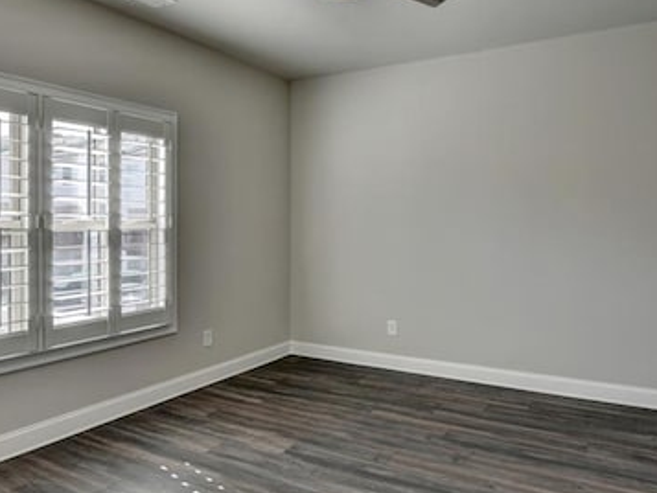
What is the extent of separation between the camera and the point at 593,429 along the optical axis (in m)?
3.18

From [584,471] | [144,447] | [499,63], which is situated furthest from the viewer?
[499,63]

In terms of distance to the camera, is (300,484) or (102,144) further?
(102,144)

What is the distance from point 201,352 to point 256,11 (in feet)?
8.66

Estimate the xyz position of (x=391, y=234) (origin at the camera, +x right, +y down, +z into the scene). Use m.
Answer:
(0.59, -0.12, 4.58)

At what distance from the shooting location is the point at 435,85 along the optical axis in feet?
14.0

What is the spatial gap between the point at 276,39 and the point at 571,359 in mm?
3354

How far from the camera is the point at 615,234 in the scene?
3565 millimetres

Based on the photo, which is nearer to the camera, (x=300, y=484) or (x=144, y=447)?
(x=300, y=484)

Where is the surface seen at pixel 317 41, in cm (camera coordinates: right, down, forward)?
(-7, -162, 392)

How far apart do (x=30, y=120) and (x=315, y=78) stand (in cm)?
264

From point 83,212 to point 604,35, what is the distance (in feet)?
12.5

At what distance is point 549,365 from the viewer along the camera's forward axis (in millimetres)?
3866

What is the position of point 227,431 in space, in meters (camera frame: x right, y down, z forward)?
(-0.63, 1.17, 3.38)

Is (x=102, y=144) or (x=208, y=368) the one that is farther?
(x=208, y=368)

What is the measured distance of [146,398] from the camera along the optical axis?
3.83m

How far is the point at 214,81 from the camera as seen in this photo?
13.9 feet

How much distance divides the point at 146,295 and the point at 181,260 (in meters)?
0.42

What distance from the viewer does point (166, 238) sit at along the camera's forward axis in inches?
153

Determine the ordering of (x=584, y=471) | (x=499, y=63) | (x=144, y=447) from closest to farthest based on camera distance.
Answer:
(x=584, y=471), (x=144, y=447), (x=499, y=63)

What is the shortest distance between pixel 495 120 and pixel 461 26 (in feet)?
2.77

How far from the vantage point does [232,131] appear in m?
4.46

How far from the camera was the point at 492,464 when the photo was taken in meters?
2.80
